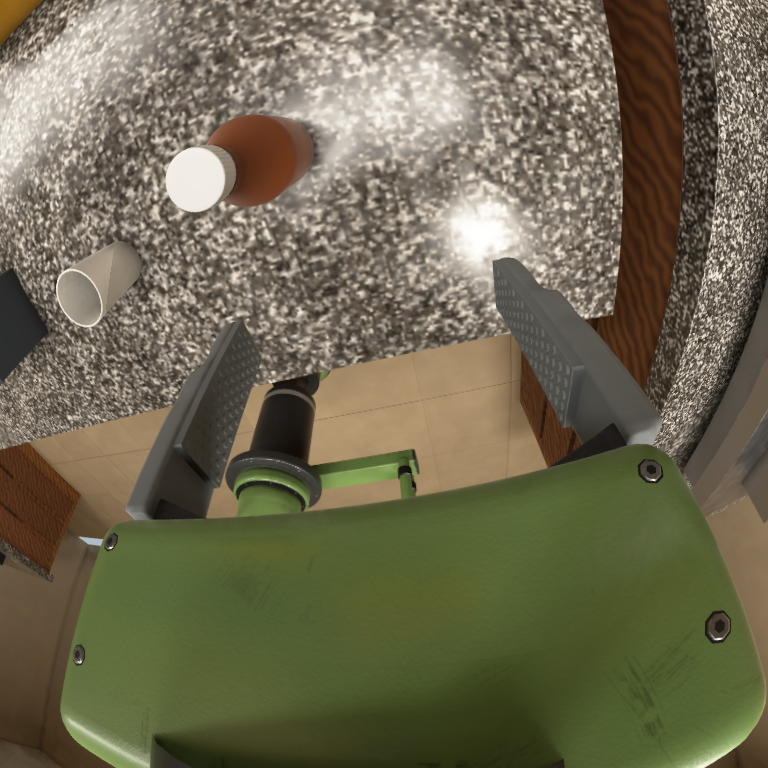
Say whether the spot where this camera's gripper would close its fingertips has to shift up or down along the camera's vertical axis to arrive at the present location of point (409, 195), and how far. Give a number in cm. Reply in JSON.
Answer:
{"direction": "up", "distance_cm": 15.0}

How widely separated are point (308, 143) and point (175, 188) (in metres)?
0.16

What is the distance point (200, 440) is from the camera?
0.10m

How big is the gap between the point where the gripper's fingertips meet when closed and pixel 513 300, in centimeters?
5.8

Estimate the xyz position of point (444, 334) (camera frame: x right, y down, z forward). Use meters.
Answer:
(0.071, -0.058, 0.413)

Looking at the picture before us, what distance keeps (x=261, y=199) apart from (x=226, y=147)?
2.23 inches

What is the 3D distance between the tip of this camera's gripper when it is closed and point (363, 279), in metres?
0.24

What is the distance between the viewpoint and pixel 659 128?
12.92 inches

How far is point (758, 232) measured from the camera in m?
0.29

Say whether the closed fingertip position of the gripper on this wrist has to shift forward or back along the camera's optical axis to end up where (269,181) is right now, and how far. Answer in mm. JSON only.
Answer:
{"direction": "forward", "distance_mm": 52}

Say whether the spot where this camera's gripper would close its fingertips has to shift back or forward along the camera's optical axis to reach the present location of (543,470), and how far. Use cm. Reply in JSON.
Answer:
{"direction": "back", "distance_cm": 9.5}

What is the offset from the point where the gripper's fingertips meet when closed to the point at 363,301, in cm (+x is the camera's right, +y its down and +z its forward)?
(-1.6, -6.0, 23.9)

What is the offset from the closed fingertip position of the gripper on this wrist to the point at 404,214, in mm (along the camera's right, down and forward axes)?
(26, -135, 178)

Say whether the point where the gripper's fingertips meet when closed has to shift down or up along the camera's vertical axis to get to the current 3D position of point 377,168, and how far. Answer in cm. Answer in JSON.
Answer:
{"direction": "up", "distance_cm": 16.9}

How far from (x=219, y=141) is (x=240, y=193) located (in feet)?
0.12

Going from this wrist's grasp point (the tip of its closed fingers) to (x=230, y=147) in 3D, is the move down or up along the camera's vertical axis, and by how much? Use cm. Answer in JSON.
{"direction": "up", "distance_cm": 10.2}

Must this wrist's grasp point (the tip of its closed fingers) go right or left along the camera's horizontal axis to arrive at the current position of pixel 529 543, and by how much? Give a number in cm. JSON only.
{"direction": "right", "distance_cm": 2.4}

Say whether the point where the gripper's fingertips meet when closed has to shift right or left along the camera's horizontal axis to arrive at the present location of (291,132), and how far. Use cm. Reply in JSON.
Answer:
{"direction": "left", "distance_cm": 5.8}

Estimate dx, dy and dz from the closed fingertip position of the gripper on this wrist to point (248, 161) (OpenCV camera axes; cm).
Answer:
(-7.1, -9.7, 2.4)

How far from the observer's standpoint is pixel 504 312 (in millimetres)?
130
